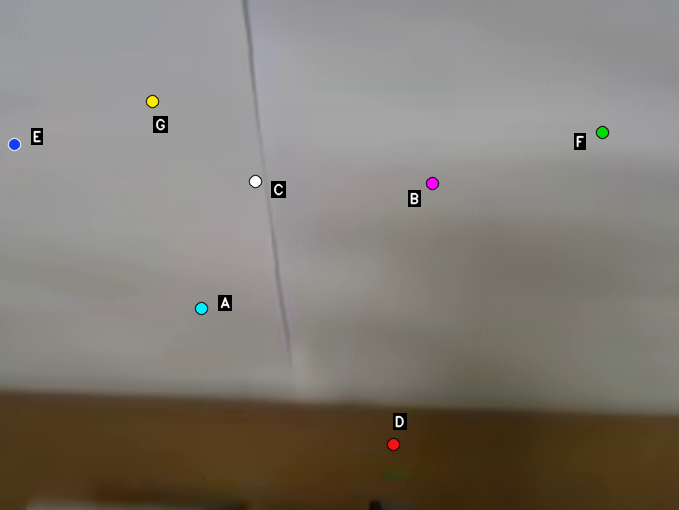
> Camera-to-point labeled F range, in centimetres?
Close to 36.0cm.
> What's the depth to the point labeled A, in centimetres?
The point labeled A sits about 47.0cm away.
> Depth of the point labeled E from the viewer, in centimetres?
Looks like 38.4cm.
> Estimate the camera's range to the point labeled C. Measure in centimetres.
The camera is 39.4cm from the point labeled C.
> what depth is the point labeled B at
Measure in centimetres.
38.8cm.
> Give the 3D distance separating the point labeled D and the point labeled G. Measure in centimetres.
Roughly 27.8cm in a straight line.
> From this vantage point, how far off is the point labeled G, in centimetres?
Its depth is about 36.1cm.
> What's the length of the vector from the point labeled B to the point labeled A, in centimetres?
~17.6cm
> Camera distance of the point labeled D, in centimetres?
About 49.7cm.
